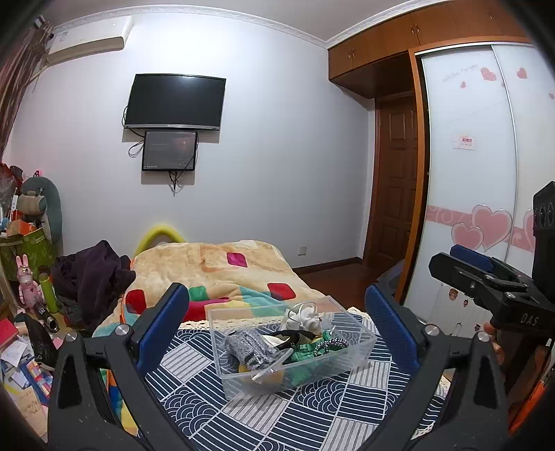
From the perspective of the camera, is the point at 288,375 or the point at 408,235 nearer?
the point at 288,375

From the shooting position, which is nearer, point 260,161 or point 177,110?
point 177,110

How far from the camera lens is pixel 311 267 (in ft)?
7.067

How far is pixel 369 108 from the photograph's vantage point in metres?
2.092

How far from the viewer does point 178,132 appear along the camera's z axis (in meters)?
1.265

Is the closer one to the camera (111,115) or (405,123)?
(111,115)

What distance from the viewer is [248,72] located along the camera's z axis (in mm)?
1434

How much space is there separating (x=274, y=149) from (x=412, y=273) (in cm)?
144.0

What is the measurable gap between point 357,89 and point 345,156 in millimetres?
807

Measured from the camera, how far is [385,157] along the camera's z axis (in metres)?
2.028

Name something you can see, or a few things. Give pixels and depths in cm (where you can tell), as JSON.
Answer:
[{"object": "clear plastic bin", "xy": [360, 342]}, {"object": "colourful patchwork blanket", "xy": [222, 264], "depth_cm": 81.8}, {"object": "blue-and-white patterned cloth", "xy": [278, 416]}]

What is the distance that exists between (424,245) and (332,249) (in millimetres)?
1165

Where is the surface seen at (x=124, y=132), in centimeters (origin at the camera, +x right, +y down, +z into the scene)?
(-109.5, -66.0, 112.3)

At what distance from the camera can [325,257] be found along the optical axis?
2.237 metres

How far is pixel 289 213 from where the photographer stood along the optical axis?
1903mm

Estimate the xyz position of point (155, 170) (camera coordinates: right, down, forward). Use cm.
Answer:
(-84.1, -37.1, 126.7)

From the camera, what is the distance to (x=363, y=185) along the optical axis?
7.490ft

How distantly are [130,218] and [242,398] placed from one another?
1.500m
